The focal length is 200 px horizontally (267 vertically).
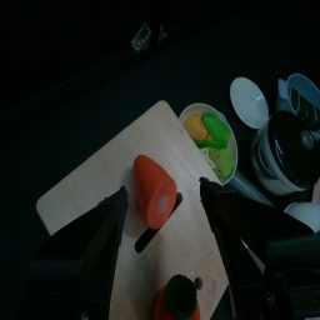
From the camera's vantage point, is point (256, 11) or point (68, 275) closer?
point (68, 275)

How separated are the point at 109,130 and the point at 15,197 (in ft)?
0.456

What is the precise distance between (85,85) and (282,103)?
0.372 metres

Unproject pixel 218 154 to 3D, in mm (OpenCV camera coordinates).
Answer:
(87, -8, 298)

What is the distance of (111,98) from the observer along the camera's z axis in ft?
1.062

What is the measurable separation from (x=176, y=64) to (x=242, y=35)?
223 mm

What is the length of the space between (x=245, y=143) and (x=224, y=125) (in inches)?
3.29

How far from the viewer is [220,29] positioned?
46.9 centimetres

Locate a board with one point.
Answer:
(88, 188)

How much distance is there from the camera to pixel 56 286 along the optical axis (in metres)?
0.069

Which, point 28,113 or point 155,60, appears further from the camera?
point 155,60

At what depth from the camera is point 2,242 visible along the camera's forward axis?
0.751ft

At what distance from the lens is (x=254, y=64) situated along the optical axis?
1.536ft

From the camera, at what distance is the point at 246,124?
39.0cm

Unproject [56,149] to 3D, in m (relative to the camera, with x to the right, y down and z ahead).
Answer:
(-0.147, -0.013, 0.275)

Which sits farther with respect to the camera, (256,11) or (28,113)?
(256,11)

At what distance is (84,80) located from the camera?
30.7cm

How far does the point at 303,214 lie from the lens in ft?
1.032
